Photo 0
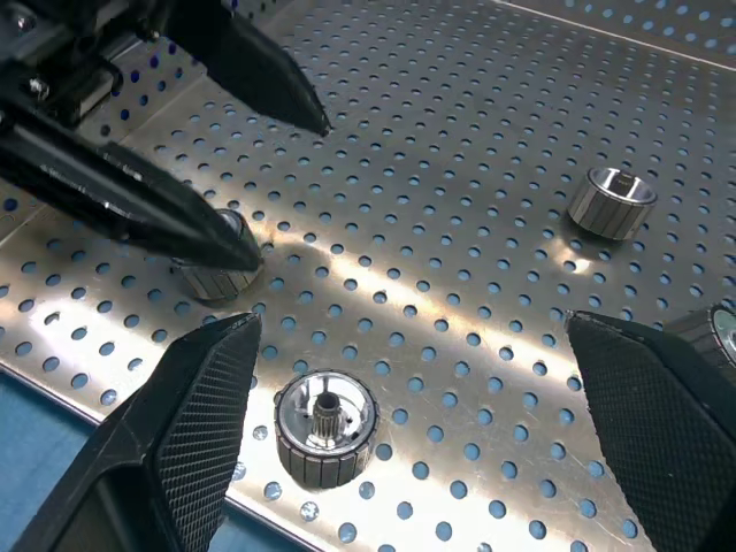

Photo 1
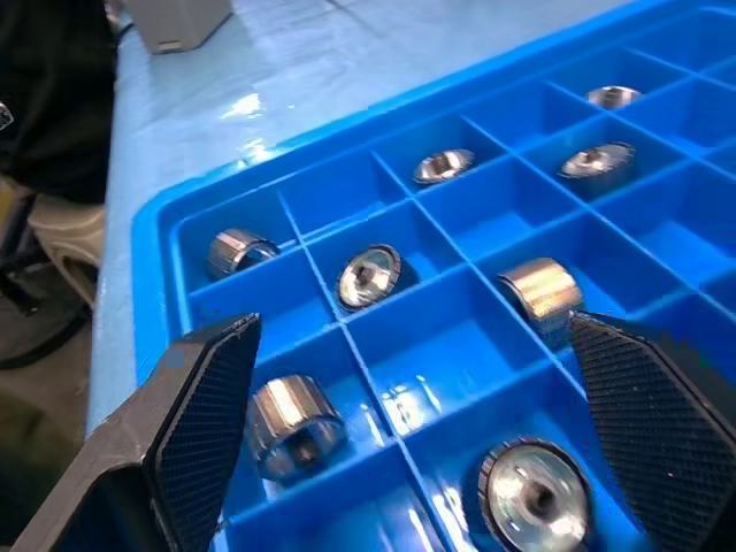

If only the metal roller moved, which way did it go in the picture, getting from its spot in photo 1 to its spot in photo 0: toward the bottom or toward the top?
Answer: Toward the top
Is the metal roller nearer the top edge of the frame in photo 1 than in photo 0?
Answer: No
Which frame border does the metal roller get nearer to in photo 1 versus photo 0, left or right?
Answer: Left
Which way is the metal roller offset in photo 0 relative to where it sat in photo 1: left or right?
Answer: Right
